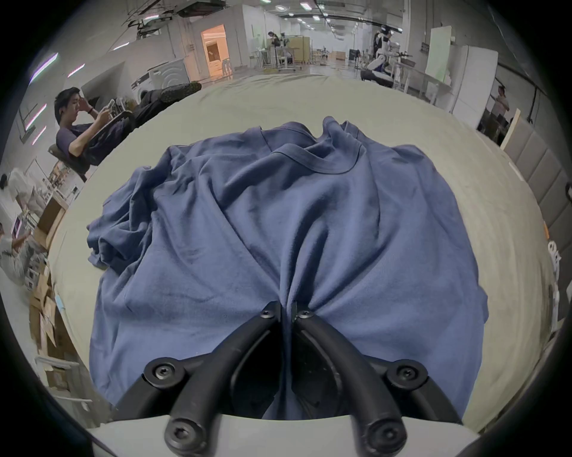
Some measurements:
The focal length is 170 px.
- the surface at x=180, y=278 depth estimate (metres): 0.12
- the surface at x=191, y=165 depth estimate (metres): 0.17
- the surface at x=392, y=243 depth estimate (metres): 0.12
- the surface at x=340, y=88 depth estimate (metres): 0.41
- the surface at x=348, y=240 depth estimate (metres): 0.12
